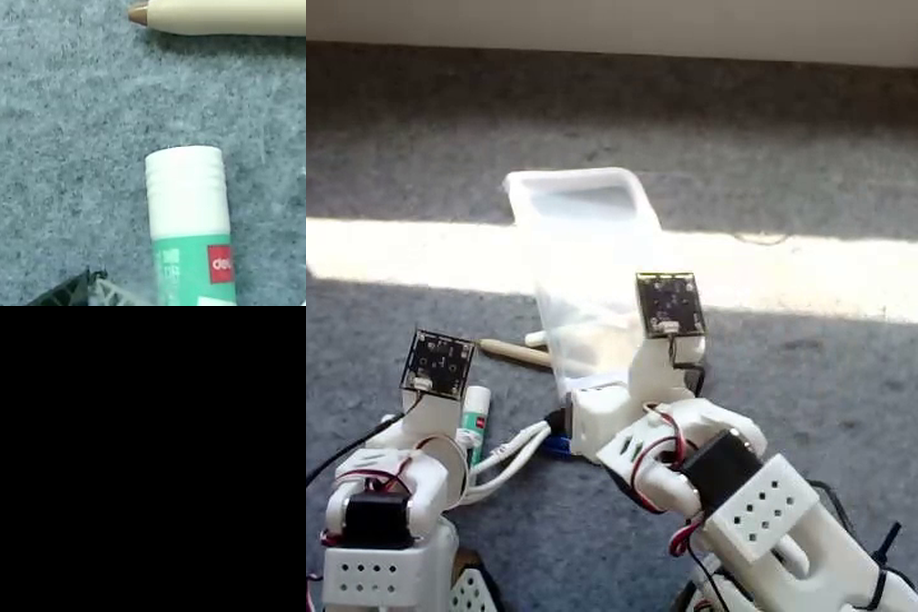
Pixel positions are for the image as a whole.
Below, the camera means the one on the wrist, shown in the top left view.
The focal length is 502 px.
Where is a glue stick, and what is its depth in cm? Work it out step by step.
Position in the image: (189, 244)
Opposite edges: (153, 264), (232, 257)
Apparent span = sqrt((232 - 153)^2 + (264 - 257)^2) = 79 px
True span ≈ 1.9 cm
Distance = focal length * true span / apparent span = 502 * 1.9 / 79 = 12.1 cm
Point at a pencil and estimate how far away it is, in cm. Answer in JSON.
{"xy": [273, 14], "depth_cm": 13.0}
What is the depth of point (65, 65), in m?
0.15
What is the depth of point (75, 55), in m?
0.15
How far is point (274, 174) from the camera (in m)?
0.13
